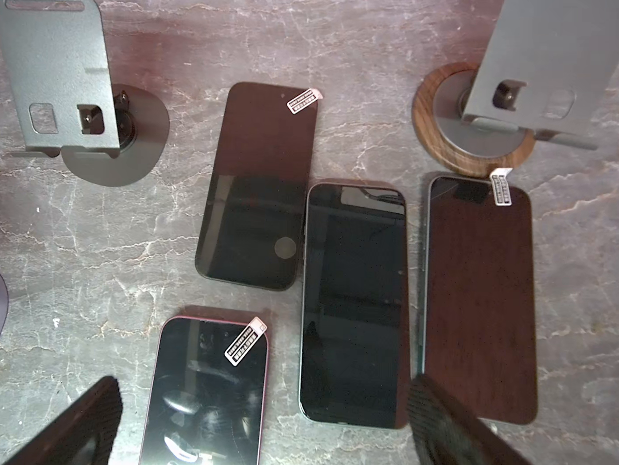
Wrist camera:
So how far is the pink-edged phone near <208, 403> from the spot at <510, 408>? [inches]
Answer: 7.4 inches
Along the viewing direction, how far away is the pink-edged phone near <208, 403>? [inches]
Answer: 7.0 inches
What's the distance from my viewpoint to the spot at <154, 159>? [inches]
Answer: 8.5 inches
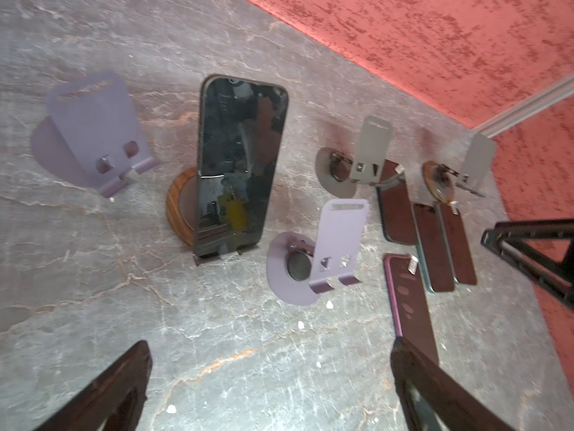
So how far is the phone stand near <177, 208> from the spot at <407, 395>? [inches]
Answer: 9.0 inches
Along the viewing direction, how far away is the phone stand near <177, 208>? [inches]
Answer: 9.5 inches
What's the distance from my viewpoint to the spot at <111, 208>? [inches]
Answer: 8.6 inches
